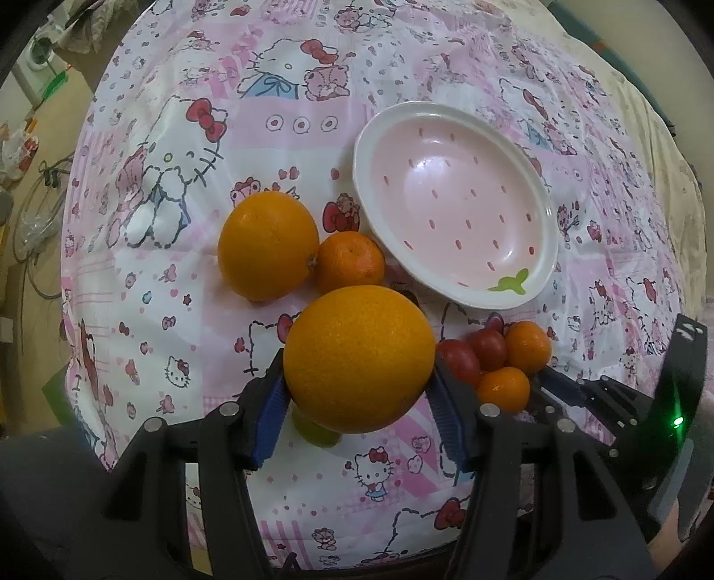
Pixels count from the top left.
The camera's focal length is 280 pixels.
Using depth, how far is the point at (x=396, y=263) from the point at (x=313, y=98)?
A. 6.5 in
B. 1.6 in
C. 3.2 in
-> A
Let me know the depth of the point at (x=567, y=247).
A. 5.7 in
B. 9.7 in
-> B
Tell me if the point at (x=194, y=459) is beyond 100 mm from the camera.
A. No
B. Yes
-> A
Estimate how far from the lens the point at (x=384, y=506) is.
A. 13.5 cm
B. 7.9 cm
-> A
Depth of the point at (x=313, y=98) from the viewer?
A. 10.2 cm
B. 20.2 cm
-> B
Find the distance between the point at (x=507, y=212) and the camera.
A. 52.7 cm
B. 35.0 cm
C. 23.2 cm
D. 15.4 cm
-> C
